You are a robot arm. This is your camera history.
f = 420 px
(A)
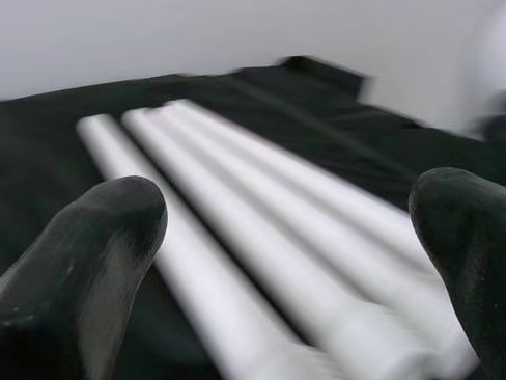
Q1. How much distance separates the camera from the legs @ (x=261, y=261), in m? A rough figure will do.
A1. ~0.26 m

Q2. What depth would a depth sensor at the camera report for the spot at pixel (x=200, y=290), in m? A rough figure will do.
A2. ~0.23 m

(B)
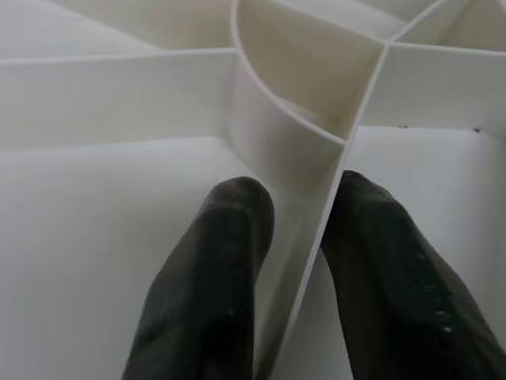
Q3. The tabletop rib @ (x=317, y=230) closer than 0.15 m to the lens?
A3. Yes

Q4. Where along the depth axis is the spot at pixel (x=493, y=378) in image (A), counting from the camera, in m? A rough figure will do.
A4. ~0.07 m

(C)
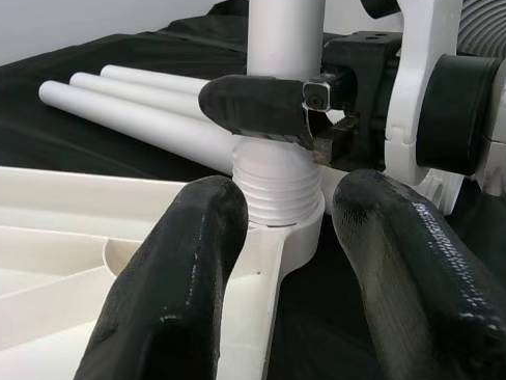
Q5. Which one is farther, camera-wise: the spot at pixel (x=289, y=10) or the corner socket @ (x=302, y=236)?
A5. The corner socket @ (x=302, y=236)

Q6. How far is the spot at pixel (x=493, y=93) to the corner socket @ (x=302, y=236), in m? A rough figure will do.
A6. ~0.11 m

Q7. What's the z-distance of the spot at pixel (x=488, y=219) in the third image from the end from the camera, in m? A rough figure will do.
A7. ~0.07 m

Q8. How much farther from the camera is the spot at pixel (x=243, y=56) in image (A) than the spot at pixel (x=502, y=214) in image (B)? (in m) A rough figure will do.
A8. 0.60 m

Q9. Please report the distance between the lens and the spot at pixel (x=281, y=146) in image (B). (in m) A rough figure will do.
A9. ~0.10 m

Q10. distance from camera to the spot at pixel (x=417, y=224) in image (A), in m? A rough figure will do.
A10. ~0.10 m

